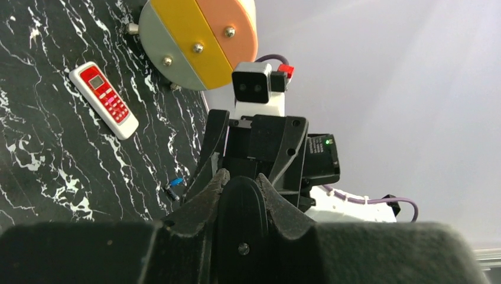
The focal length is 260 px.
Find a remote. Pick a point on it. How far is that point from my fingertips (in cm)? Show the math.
Where the fingertips would meet: pixel (241, 175), depth ~ 14.9 cm
Remote: pixel (87, 77), depth ~ 40.0 cm
Forward = object depth - fingertip depth = 40.0 - 14.9 = 25.1 cm
Right of the fingertips ~ -24.8 cm
Down from the fingertips ~ -12.4 cm
Straight-line distance = sqrt(forward**2 + right**2 + down**2) = sqrt(25.1**2 + (-24.8)**2 + (-12.4)**2) = 37.4 cm
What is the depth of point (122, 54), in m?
0.511
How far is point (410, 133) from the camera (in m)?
0.713
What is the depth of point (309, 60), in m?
0.750
